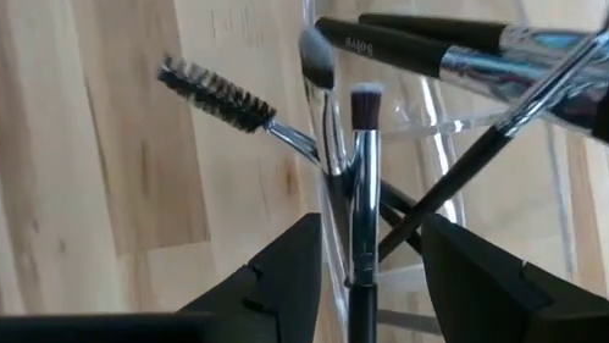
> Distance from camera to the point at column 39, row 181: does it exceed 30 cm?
nope
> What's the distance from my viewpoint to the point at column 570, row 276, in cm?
18.9 cm
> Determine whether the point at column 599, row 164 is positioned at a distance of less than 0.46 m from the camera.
yep
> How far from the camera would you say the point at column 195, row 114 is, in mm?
184 mm
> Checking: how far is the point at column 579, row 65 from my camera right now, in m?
0.083 m
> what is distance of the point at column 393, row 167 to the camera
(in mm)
185 mm
